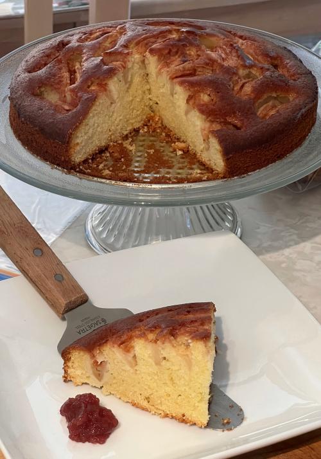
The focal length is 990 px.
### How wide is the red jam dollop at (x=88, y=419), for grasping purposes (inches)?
1.4 inches

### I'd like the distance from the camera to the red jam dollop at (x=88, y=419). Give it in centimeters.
63.2 centimeters

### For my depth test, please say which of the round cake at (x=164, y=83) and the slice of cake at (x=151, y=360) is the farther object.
the round cake

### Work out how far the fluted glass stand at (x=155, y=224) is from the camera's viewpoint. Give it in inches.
33.2 inches

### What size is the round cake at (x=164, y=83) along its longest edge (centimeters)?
25.7 centimeters

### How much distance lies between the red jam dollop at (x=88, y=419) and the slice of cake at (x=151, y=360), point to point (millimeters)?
57 millimeters

